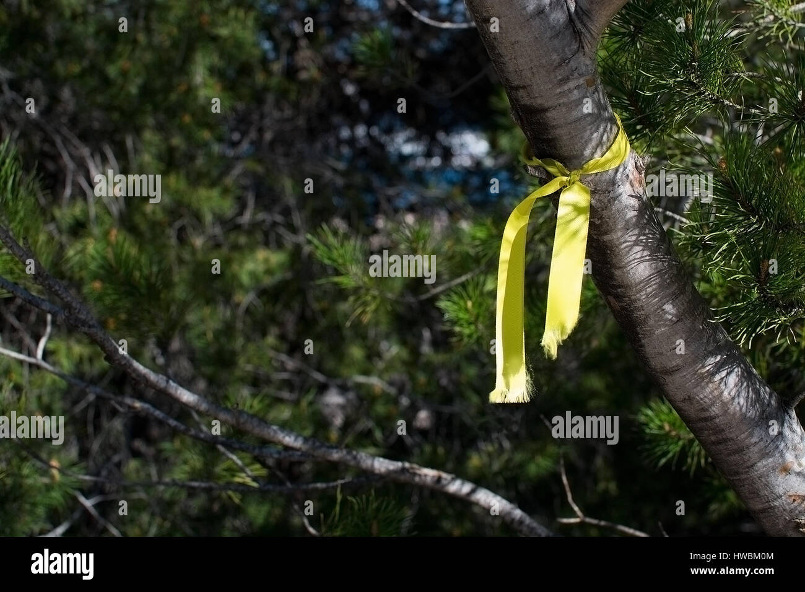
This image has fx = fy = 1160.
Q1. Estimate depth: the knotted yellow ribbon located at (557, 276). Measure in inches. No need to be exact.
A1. The knotted yellow ribbon located at (557, 276) sits about 36 inches away.

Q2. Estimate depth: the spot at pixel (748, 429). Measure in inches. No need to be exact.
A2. The spot at pixel (748, 429) sits about 37 inches away.

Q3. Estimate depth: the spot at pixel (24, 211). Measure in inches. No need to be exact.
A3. The spot at pixel (24, 211) sits about 41 inches away.

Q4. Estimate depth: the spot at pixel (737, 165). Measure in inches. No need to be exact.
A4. The spot at pixel (737, 165) sits about 37 inches away.

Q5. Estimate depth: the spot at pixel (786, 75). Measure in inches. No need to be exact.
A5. The spot at pixel (786, 75) sits about 38 inches away.

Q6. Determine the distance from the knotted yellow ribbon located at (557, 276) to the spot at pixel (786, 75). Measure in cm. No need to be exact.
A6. Roughly 27 centimetres.

